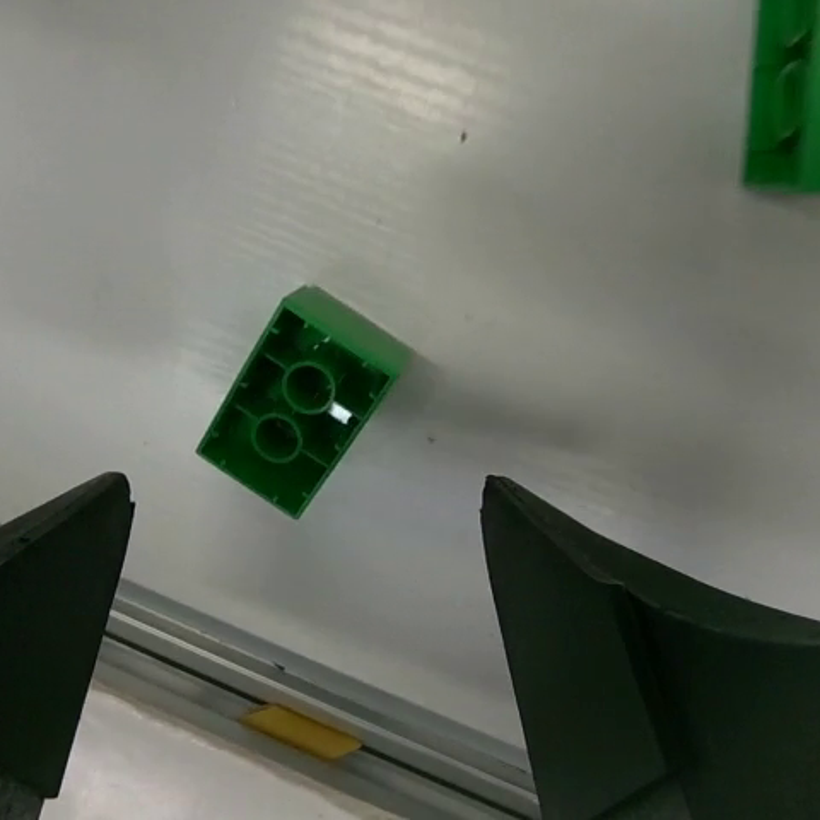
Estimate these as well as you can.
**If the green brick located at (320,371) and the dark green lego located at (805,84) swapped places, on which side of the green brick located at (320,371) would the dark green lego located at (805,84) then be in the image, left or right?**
left

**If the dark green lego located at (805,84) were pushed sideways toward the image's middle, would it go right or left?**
left

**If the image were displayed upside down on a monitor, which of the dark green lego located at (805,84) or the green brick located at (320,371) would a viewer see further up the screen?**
the green brick

